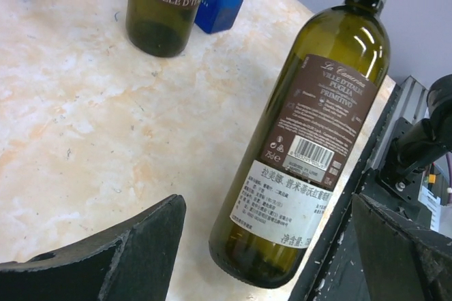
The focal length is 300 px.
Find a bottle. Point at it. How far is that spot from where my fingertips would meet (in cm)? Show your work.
Where the fingertips would meet: at (267, 201), depth ≈ 14.9 cm
Bottle: at (333, 71), depth ≈ 19.1 cm
Ahead = object depth - fingertip depth = 19.1 - 14.9 = 4.2 cm
Right of the fingertips ≈ 4.3 cm
Down from the fingertips ≈ -7.9 cm
Distance = sqrt(ahead^2 + right^2 + down^2) = sqrt(4.2^2 + 4.3^2 + (-7.9)^2) = 9.9 cm
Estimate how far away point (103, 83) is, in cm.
30.4
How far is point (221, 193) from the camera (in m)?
0.298
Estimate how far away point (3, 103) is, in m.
0.247
